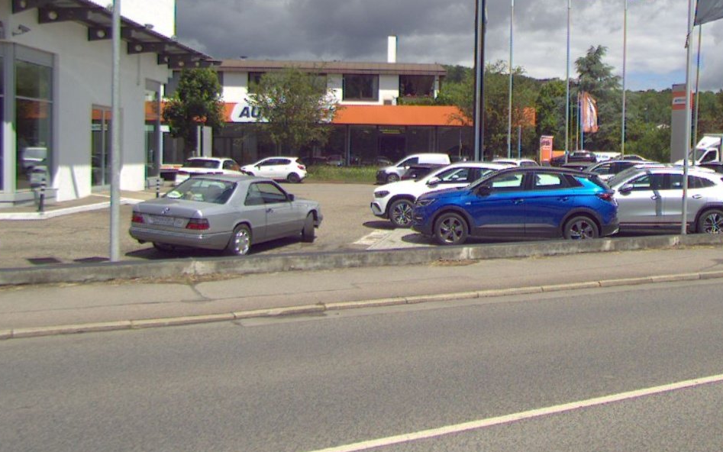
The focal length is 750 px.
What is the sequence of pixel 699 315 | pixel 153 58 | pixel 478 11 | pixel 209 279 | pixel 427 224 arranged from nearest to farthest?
pixel 699 315 → pixel 209 279 → pixel 427 224 → pixel 478 11 → pixel 153 58

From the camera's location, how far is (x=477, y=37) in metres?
20.9

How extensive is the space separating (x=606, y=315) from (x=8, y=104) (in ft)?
54.6

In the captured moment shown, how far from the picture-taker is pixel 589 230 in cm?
1506

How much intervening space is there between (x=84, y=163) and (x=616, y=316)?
63.9 feet

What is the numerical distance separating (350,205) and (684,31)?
35.4 ft

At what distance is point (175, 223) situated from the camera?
13.0 meters

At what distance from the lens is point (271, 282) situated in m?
9.24

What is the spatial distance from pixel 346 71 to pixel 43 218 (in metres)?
38.3

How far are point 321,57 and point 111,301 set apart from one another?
126ft

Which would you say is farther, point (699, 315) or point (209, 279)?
point (209, 279)

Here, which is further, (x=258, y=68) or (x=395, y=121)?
(x=395, y=121)

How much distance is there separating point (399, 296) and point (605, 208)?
25.5 ft

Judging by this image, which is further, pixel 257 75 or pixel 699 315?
pixel 257 75

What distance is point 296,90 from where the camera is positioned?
146 feet

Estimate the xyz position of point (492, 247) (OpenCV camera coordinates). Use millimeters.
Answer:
(2144, 341, 12112)

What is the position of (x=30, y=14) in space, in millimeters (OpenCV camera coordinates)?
(-8478, -5253, 19974)

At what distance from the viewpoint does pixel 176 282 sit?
9.22 metres

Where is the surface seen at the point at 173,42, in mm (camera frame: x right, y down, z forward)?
(-6935, -6624, 28447)

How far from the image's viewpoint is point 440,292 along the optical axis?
29.5 ft

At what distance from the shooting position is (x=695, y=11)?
1578 cm

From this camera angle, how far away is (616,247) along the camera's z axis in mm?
12719

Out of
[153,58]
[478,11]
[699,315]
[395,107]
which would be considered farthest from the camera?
[395,107]
